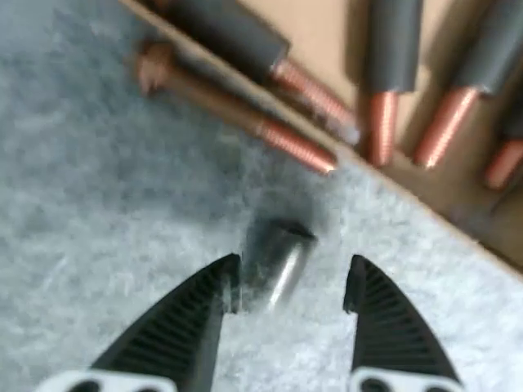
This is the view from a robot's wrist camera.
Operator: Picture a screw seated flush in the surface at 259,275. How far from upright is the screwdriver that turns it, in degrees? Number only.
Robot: 62
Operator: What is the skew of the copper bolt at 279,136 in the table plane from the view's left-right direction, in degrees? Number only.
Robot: 29
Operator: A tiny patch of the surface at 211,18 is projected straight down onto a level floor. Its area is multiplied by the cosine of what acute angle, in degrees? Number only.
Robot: 4
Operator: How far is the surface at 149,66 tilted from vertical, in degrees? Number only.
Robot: 84
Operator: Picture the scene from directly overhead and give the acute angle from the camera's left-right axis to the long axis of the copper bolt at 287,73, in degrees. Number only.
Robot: 37
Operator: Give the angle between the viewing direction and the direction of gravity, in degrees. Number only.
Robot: 11
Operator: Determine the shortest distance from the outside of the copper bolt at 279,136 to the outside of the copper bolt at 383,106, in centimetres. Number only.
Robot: 1.1
